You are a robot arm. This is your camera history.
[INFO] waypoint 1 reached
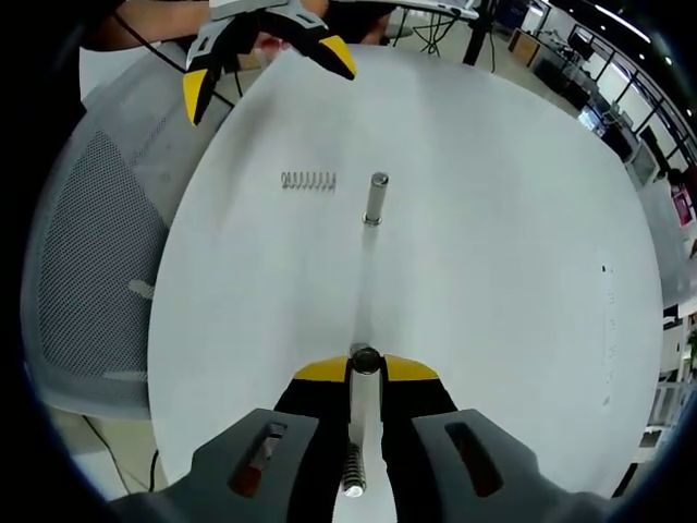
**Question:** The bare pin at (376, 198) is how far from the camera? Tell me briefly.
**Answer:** Close to 16 cm.

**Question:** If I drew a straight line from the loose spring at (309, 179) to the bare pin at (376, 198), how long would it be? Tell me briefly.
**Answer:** Straight line: 8 cm.

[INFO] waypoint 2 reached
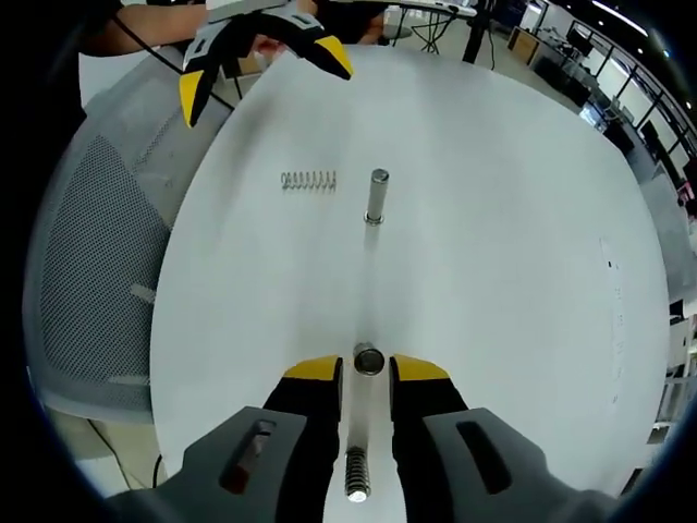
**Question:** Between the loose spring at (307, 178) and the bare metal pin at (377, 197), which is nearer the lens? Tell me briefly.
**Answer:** the bare metal pin

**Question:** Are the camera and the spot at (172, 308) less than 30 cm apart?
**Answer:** yes

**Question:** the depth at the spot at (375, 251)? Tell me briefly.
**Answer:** 19 cm, roughly.

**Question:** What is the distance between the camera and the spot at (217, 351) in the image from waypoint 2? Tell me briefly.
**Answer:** It's 15 cm away.

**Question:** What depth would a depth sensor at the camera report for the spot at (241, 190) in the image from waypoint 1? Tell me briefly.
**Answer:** It's 21 cm away.

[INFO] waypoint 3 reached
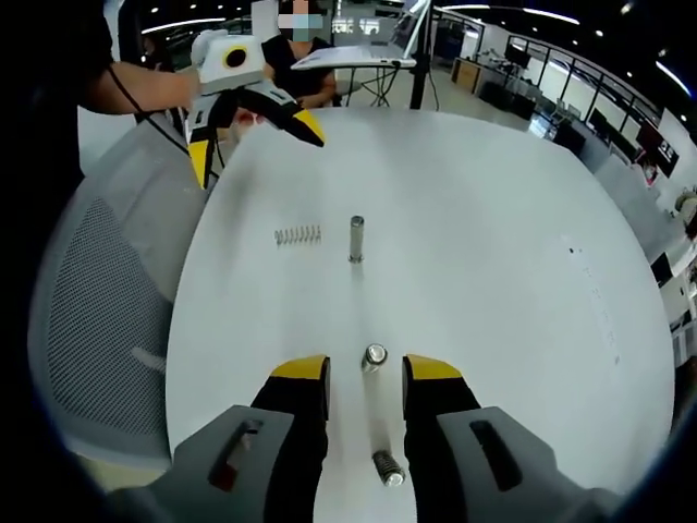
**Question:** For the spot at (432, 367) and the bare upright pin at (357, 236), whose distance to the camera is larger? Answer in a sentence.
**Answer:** The bare upright pin at (357, 236) is the more distant one.

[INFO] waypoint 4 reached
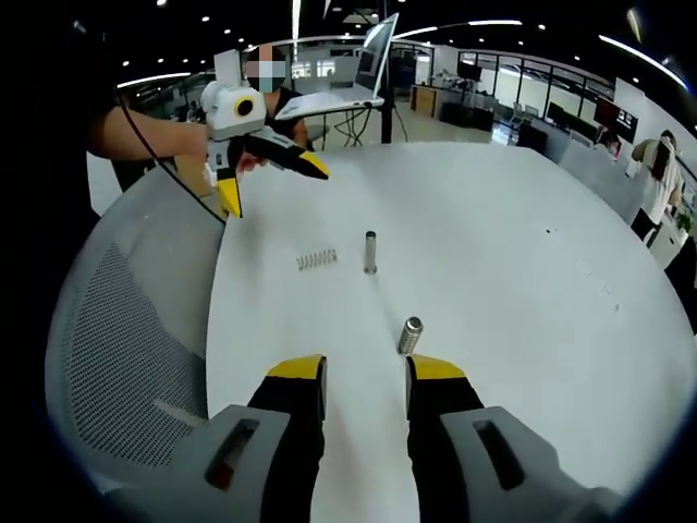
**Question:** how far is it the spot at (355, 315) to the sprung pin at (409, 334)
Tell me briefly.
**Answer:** Approximately 8 cm.

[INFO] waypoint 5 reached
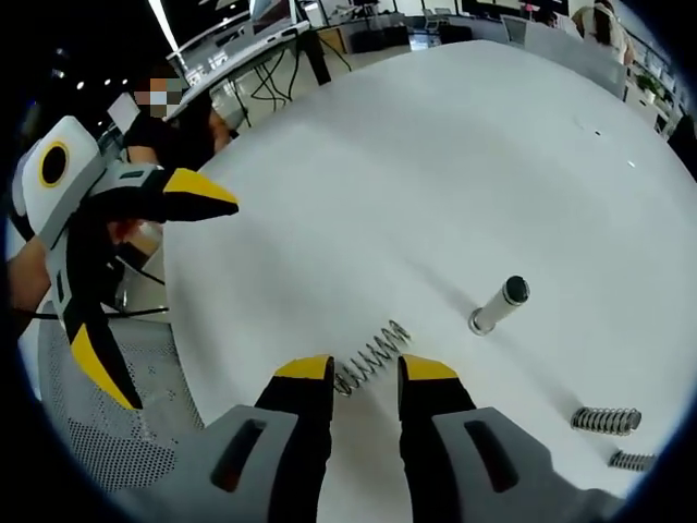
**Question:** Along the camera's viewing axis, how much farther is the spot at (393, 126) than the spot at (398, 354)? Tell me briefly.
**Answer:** I'd say 11 cm.

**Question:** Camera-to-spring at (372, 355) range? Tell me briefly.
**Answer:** 13 cm or so.

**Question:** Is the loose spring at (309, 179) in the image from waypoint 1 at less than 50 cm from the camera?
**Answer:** yes

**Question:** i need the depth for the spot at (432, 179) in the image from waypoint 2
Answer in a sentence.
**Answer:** The camera is 21 cm from the spot at (432, 179) in the image from waypoint 2.

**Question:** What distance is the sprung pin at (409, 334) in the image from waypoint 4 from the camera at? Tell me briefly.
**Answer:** 18 cm or so.

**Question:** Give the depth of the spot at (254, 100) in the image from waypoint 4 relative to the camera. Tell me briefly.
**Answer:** About 21 cm.

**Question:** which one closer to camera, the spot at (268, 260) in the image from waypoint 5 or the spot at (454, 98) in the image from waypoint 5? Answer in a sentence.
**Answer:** That would be the spot at (268, 260) in the image from waypoint 5.

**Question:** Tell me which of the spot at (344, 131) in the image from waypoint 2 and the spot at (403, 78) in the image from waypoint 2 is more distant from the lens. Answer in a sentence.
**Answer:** The more distant is the spot at (403, 78) in the image from waypoint 2.

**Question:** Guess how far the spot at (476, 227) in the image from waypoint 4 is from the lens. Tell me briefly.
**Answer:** 35 cm or so.

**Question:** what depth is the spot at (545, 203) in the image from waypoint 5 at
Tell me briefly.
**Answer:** Around 14 cm.

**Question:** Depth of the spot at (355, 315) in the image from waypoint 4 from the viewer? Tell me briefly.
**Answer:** It's 24 cm away.

